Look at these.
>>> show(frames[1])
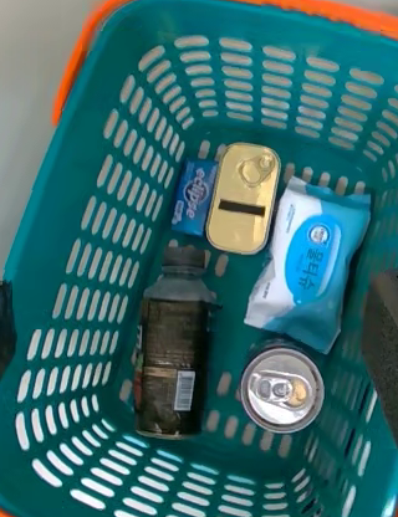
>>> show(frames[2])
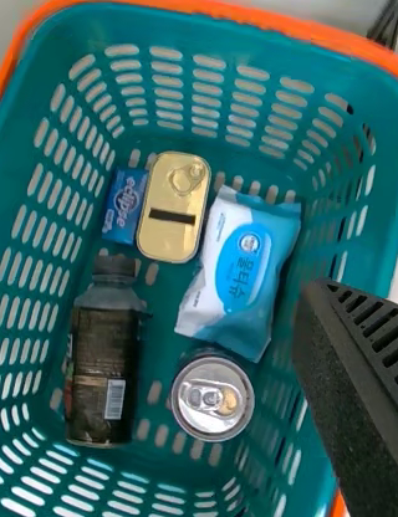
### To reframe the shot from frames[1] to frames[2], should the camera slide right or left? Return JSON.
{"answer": "right"}

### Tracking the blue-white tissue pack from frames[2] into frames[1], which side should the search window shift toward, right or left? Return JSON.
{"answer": "right"}

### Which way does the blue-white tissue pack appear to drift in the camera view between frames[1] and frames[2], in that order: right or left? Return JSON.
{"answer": "left"}

